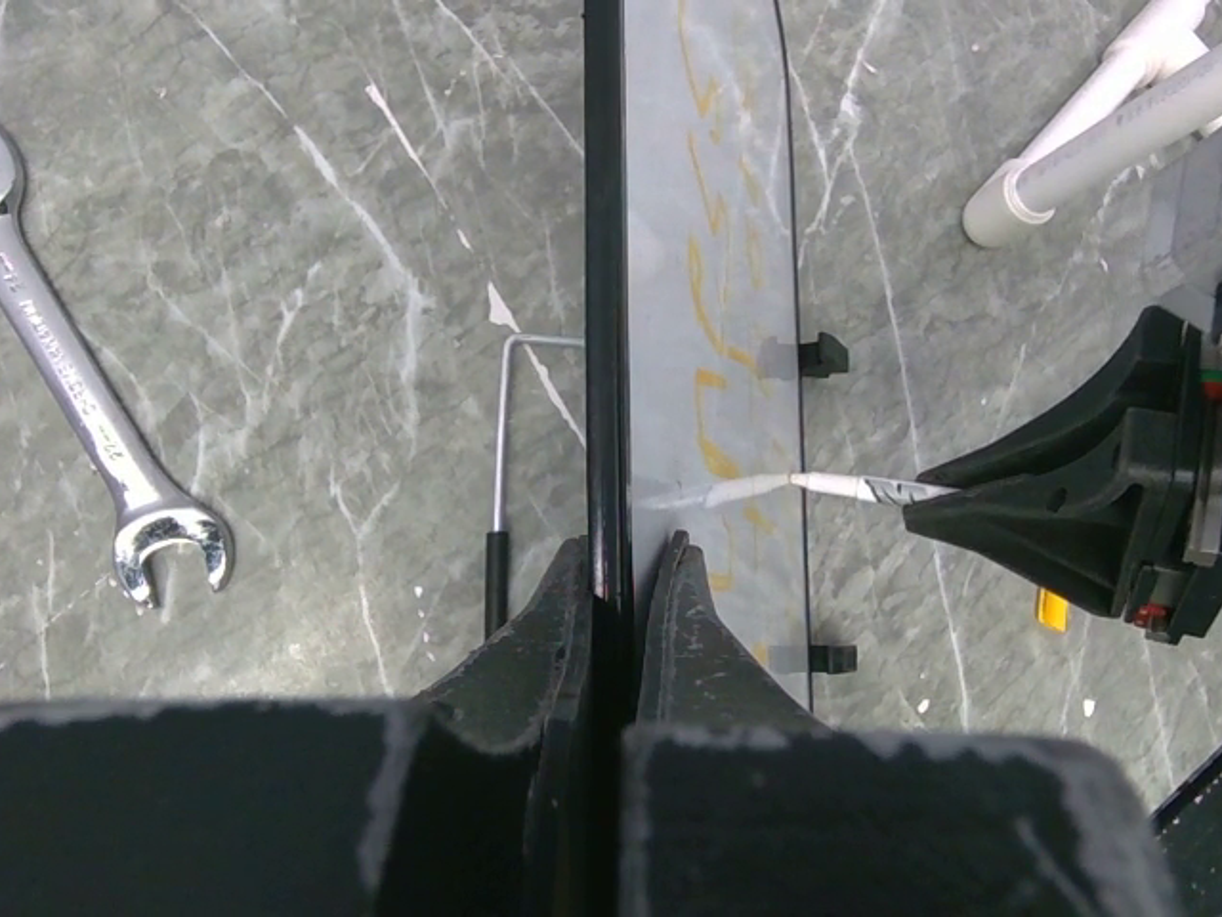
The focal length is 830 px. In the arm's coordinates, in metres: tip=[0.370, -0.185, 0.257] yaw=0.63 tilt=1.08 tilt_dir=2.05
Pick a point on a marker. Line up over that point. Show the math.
Marker: pixel (858, 488)
Spot straight below the gripper: (517, 588)
Error right in the image ~ 0.124 m
Error up in the image ~ 0.039 m
Image right, in the arm's axes = (cos(yaw), sin(yaw)) = (cos(0.63), sin(0.63)) = (0.808, 0.589)
Image up, in the arm's axes = (-sin(yaw), cos(yaw)) = (-0.589, 0.808)
Move = error right * image right + error up * image up = 0.124 * (0.808, 0.589) + 0.039 * (-0.589, 0.808) = (0.077, 0.105) m
Goal = tip + move = (0.370, -0.185) + (0.077, 0.105) = (0.447, -0.080) m
Length of the move = sqrt(0.077**2 + 0.105**2) = 0.130 m
Lined up already (within 0.02 m)? 0.130 >= 0.02, so no
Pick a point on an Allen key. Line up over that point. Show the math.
Allen key: pixel (501, 459)
Spot straight below the gripper: (517, 588)
Error right in the image ~ -0.010 m
Error up in the image ~ 0.059 m
Image right, in the arm's axes = (cos(yaw), sin(yaw)) = (cos(0.63), sin(0.63)) = (0.808, 0.589)
Image up, in the arm's axes = (-sin(yaw), cos(yaw)) = (-0.589, 0.808)
Move = error right * image right + error up * image up = -0.010 * (0.808, 0.589) + 0.059 * (-0.589, 0.808) = (-0.043, 0.042) m
Goal = tip + move = (0.370, -0.185) + (-0.043, 0.042) = (0.327, -0.143) m
Length of the move = sqrt((-0.043)**2 + 0.042**2) = 0.060 m
Lined up already (within 0.02 m)? 0.060 >= 0.02, so no
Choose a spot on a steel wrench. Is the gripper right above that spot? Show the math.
Steel wrench: pixel (56, 363)
Spot straight below the gripper: (517, 588)
Error right in the image ~ -0.193 m
Error up in the image ~ 0.089 m
Image right, in the arm's axes = (cos(yaw), sin(yaw)) = (cos(0.63), sin(0.63)) = (0.808, 0.589)
Image up, in the arm's axes = (-sin(yaw), cos(yaw)) = (-0.589, 0.808)
Move = error right * image right + error up * image up = -0.193 * (0.808, 0.589) + 0.089 * (-0.589, 0.808) = (-0.208, -0.042) m
Goal = tip + move = (0.370, -0.185) + (-0.208, -0.042) = (0.162, -0.227) m
Length of the move = sqrt((-0.208)**2 + (-0.042)**2) = 0.212 m
Lined up (within 0.02 m)? 0.212 >= 0.02, so no
